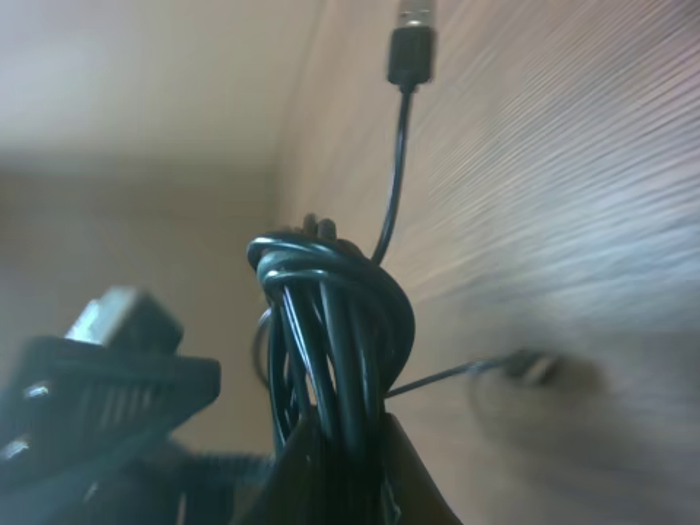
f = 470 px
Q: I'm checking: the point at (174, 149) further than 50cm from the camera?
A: Yes.
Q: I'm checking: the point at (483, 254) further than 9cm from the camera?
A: Yes.
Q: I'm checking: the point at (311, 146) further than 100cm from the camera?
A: No.
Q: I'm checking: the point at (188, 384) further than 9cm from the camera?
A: Yes.
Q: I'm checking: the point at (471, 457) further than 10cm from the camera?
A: Yes.
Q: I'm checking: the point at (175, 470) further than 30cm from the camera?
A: No.
